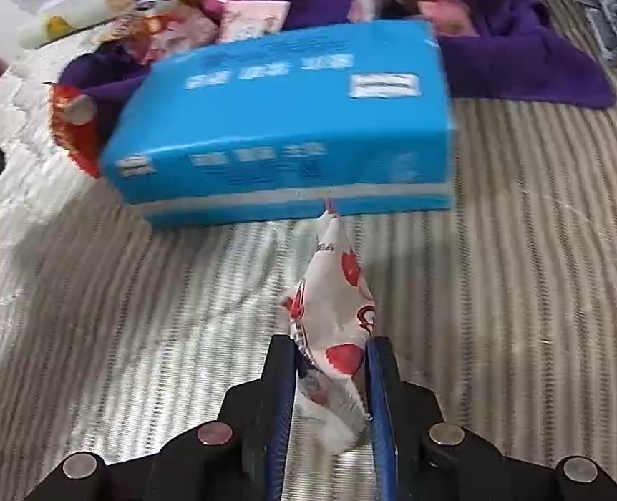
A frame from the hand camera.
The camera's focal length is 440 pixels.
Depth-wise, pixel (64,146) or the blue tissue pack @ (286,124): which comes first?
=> the blue tissue pack @ (286,124)
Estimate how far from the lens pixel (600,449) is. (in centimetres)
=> 12.5 centimeters
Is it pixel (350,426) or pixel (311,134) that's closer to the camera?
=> pixel (350,426)
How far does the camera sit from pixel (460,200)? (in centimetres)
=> 19.8 centimeters
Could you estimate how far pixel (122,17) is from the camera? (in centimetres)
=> 27.1 centimeters
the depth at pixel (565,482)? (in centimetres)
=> 6.1 centimeters
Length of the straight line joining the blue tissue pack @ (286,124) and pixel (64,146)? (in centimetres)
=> 18.8 centimeters
